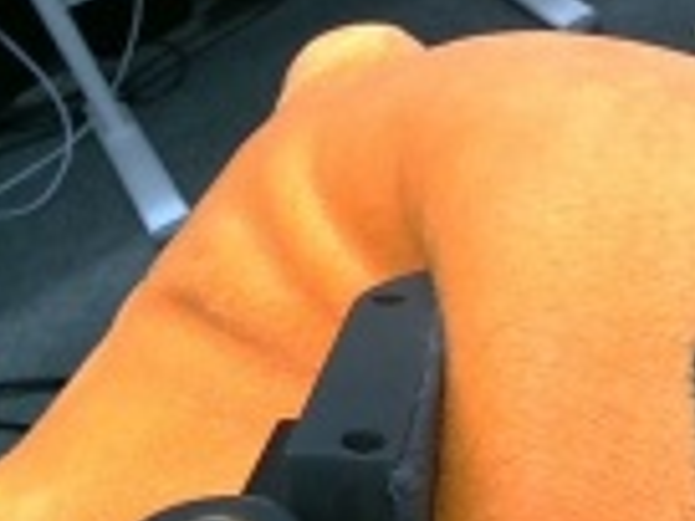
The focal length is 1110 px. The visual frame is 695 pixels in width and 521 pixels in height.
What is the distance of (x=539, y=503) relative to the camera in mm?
86

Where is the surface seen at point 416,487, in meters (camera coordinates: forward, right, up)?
(0.080, 0.005, -0.016)

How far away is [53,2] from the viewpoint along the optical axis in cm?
190.0

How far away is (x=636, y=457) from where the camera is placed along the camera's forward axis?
0.086m

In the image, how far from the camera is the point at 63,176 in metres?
2.027

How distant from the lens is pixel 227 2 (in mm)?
2347

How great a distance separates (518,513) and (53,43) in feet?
6.777

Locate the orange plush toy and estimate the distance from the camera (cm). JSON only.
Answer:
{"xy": [600, 360], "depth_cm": 9.1}

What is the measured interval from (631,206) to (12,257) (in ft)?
6.094

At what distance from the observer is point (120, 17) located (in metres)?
2.125

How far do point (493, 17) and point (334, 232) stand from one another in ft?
6.350

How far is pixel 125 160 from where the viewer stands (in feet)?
6.355

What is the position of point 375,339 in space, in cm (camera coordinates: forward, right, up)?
(9.6, 0.3, -0.7)

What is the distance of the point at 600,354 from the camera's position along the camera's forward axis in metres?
0.091
